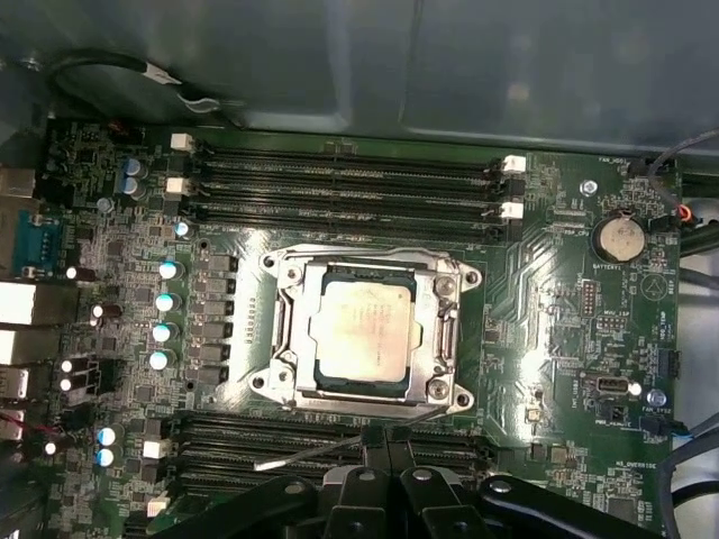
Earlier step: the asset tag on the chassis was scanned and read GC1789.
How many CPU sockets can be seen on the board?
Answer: One
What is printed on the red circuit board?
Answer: The circuit board is green, not red; its printed labels include BATTERY.
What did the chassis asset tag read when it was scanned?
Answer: GC1789
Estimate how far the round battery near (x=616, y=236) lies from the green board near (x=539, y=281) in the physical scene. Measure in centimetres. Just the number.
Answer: 3.9
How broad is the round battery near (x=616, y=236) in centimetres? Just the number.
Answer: 2.3
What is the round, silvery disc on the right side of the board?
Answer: A coin cell battery
